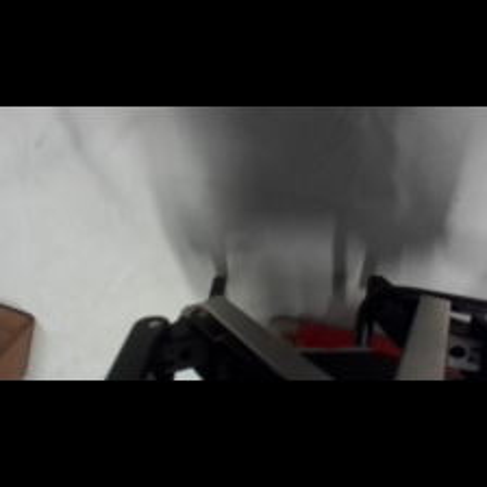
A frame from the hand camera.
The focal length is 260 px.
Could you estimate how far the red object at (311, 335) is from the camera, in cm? About 18.0 cm.
